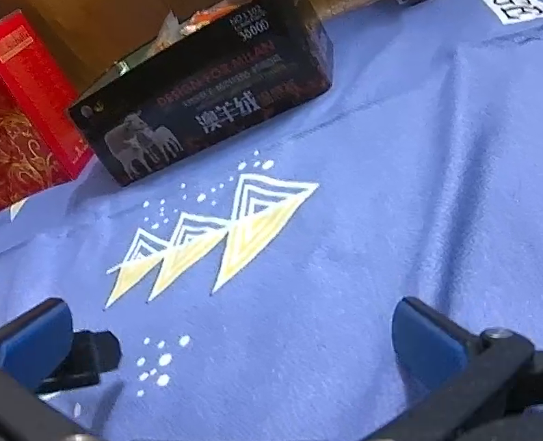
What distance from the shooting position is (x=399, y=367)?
16.6 cm

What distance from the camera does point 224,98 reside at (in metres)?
0.38

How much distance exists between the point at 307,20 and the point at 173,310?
25.1 cm

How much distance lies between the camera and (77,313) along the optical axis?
304 millimetres

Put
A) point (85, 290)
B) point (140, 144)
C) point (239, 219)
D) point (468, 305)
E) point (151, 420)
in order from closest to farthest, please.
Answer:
1. point (468, 305)
2. point (151, 420)
3. point (239, 219)
4. point (85, 290)
5. point (140, 144)

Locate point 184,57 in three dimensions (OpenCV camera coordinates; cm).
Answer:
(-6.3, -11.9, 35.8)

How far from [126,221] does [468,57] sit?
26.0 cm

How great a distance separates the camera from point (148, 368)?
23.4 cm

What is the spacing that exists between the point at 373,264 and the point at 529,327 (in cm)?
7.4

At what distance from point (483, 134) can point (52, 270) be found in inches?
12.41

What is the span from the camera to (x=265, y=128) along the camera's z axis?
0.37m

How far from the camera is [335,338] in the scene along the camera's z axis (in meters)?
0.19

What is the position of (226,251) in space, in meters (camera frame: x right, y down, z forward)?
(-0.024, 0.017, 0.274)

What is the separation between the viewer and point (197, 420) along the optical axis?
0.20 meters

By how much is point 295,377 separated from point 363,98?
19.1cm

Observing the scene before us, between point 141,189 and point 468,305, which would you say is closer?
point 468,305

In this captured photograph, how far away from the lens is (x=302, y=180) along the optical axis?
285mm

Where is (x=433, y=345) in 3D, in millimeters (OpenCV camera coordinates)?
(38, 29, 113)

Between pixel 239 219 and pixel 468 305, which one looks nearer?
pixel 468 305

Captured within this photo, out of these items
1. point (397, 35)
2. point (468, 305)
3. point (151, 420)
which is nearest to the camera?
point (468, 305)

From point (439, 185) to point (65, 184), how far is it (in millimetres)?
427

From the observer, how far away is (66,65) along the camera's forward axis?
0.60 m
